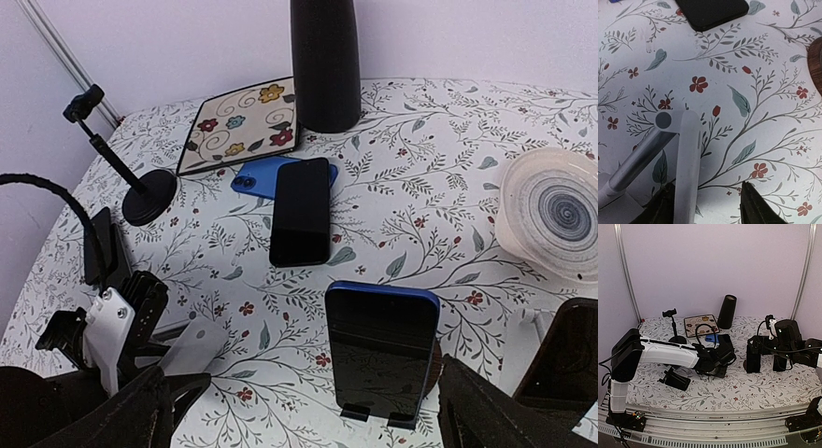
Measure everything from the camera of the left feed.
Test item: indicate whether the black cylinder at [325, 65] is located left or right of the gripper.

It's right for the black cylinder at [325, 65].

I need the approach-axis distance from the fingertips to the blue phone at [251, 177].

Estimated 370 mm.

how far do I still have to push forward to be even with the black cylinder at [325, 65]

Something like 347 mm.

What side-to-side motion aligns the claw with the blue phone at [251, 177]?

From here, 69 mm to the left.

